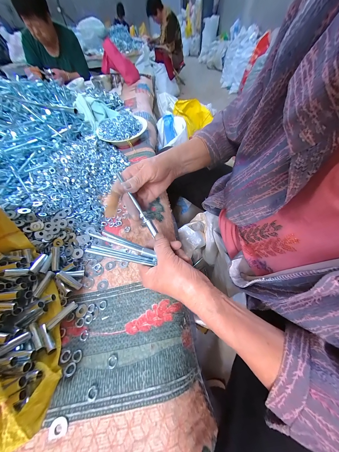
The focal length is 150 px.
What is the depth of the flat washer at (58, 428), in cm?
16.7
